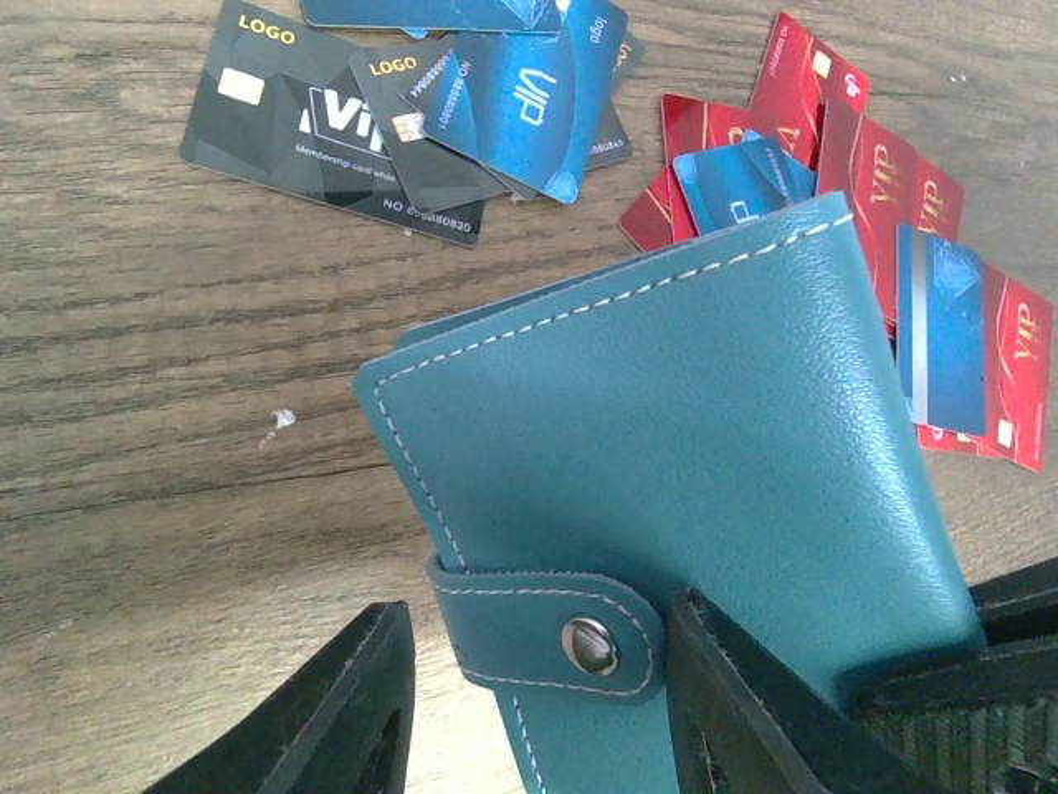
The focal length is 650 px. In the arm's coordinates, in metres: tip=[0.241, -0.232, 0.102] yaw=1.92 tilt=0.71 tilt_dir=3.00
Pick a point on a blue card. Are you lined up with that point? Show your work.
Blue card: at (516, 103)
Going straight down, the gripper lands at: (539, 638)
Gap right in the picture ~ 0.028 m (measured in the arm's xy plane; from this camera angle, the point appears left of the landing spot)
Gap up in the picture ~ 0.153 m
Picture right, in the arm's axes = (cos(yaw), sin(yaw)) = (cos(1.92), sin(1.92)) = (-0.342, 0.940)
Picture up, in the arm's axes = (-sin(yaw), cos(yaw)) = (-0.940, -0.342)
Move = gap right * picture right + gap up * picture up = 0.028 * (-0.342, 0.940) + 0.153 * (-0.940, -0.342) = (-0.153, -0.026) m
Goal = tip + move = (0.241, -0.232) + (-0.153, -0.026) = (0.088, -0.258) m
Length of the move = sqrt((-0.153)**2 + (-0.026)**2) = 0.155 m
Lined up (within 0.02 m)? 0.155 >= 0.02, so no
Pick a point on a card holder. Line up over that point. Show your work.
Card holder: at (612, 439)
Going straight down, the gripper lands at: (539, 638)
Gap right in the picture ~ 0.001 m
Gap up in the picture ~ 0.027 m
Picture right, in the arm's axes = (cos(yaw), sin(yaw)) = (cos(1.92), sin(1.92)) = (-0.342, 0.940)
Picture up, in the arm's axes = (-sin(yaw), cos(yaw)) = (-0.940, -0.342)
Move = gap right * picture right + gap up * picture up = 0.001 * (-0.342, 0.940) + 0.027 * (-0.940, -0.342) = (-0.026, -0.008) m
Goal = tip + move = (0.241, -0.232) + (-0.026, -0.008) = (0.215, -0.240) m
Length of the move = sqrt((-0.026)**2 + (-0.008)**2) = 0.027 m
Lined up before the move (within 0.02 m)? 0.027 >= 0.02, so no
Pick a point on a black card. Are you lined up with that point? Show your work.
Black card: at (281, 119)
Going straight down, the gripper lands at: (539, 638)
Gap right in the picture ~ -0.043 m
Gap up in the picture ~ 0.132 m
Picture right, in the arm's axes = (cos(yaw), sin(yaw)) = (cos(1.92), sin(1.92)) = (-0.342, 0.940)
Picture up, in the arm's axes = (-sin(yaw), cos(yaw)) = (-0.940, -0.342)
Move = gap right * picture right + gap up * picture up = -0.043 * (-0.342, 0.940) + 0.132 * (-0.940, -0.342) = (-0.109, -0.086) m
Goal = tip + move = (0.241, -0.232) + (-0.109, -0.086) = (0.132, -0.318) m
Length of the move = sqrt((-0.109)**2 + (-0.086)**2) = 0.139 m
Lined up (within 0.02 m)? 0.139 >= 0.02, so no
